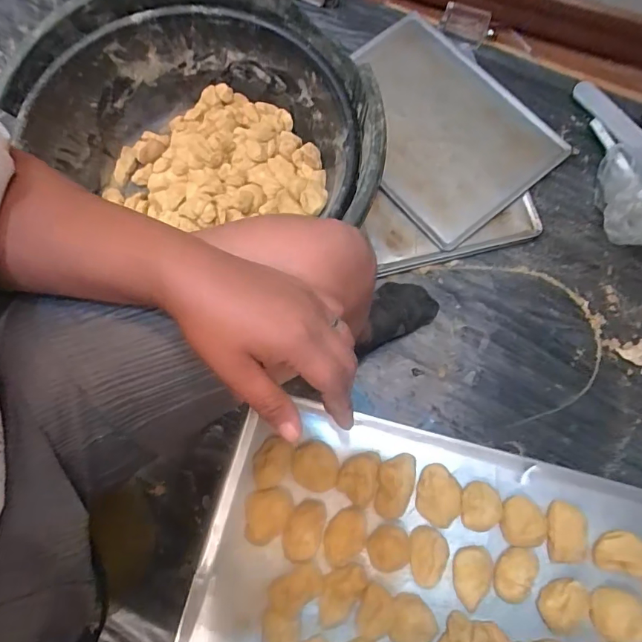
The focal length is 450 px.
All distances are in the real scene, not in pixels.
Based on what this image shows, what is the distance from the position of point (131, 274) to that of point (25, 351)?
0.353 feet

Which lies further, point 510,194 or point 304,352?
point 510,194

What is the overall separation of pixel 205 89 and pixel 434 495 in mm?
872

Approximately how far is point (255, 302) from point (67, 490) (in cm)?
19.2

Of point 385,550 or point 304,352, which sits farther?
point 385,550

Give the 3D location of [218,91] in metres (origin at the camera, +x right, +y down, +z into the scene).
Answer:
(-0.208, -0.467, 0.906)

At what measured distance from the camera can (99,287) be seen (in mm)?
290

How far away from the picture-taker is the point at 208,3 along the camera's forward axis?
0.797 metres

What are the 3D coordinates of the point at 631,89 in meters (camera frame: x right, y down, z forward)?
(0.595, -0.443, 0.857)

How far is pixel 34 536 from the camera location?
27.9 cm

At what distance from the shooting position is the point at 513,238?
0.832 m

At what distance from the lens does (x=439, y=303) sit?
0.815m

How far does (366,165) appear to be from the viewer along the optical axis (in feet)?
2.186

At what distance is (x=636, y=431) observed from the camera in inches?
29.21

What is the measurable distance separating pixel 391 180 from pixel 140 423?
2.219ft

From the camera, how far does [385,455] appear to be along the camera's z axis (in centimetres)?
44.9

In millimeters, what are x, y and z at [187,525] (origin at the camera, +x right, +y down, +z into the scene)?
(-219, 336, 733)

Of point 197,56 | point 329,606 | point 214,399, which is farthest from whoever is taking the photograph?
point 197,56

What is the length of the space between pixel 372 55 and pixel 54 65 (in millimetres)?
608

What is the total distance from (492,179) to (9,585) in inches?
34.33

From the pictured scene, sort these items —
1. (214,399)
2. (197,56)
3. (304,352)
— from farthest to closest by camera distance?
(197,56) > (214,399) > (304,352)

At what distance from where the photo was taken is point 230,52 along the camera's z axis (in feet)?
2.810

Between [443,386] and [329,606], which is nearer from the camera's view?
[329,606]
